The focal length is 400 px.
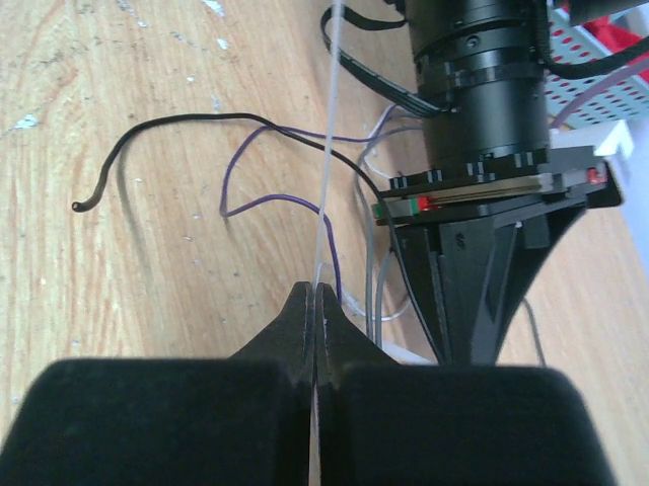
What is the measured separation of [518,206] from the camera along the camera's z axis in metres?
0.165

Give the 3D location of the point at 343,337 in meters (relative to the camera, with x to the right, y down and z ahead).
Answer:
(0.004, 0.021, 0.092)

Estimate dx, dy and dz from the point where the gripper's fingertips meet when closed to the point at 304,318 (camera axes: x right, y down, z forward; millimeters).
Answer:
(0, 1, -44)

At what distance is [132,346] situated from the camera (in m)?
0.153

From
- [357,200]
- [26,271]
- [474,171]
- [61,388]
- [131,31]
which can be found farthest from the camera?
[357,200]

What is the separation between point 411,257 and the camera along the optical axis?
0.186 m

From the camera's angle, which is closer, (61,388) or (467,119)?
(61,388)

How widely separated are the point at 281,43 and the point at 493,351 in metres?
0.211

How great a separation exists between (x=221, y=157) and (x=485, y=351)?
0.506 feet

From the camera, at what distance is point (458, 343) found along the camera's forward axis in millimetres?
174

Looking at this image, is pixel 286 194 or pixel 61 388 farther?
pixel 286 194

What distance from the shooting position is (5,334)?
5.21 inches

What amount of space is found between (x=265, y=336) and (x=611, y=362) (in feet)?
1.345

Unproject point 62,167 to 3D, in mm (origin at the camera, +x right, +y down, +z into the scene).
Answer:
(-104, -31, 155)

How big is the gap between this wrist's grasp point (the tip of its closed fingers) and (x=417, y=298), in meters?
0.060

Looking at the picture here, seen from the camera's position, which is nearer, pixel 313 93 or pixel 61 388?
pixel 61 388

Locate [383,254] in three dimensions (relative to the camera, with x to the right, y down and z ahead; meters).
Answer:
(0.034, 0.006, 0.243)

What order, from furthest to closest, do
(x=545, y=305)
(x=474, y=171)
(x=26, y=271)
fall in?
(x=545, y=305) → (x=474, y=171) → (x=26, y=271)

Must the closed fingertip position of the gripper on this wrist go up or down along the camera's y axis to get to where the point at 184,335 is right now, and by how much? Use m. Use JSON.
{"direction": "down", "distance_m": 0.019}

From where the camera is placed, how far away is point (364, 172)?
249 millimetres

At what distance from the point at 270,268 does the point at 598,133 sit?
0.204m

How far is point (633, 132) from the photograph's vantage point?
1.638 ft

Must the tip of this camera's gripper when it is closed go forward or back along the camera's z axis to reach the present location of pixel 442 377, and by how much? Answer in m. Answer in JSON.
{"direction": "back", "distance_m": 0.116}

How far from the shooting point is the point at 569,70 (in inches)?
6.68

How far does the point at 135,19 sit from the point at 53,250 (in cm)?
12.0

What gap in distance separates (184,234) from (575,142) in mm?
226

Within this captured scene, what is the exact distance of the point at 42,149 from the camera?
0.153 meters
